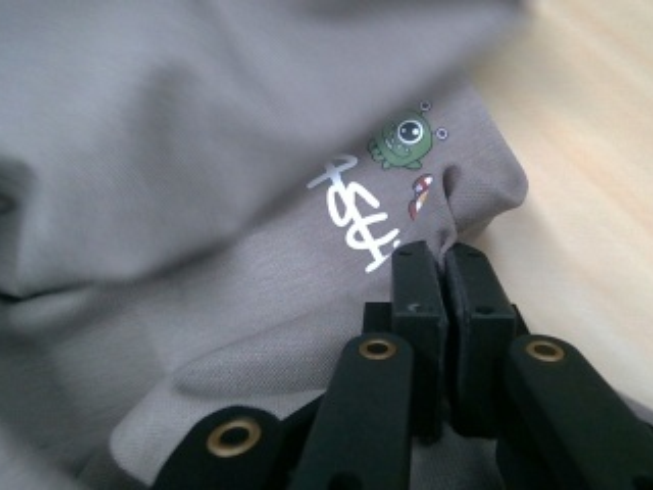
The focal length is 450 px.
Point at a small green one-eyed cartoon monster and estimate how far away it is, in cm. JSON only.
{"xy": [403, 141], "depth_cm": 11.2}
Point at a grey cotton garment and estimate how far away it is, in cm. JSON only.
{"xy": [215, 148], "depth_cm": 10.3}
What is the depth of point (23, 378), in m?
0.094
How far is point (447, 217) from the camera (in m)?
0.101
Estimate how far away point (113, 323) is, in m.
0.101
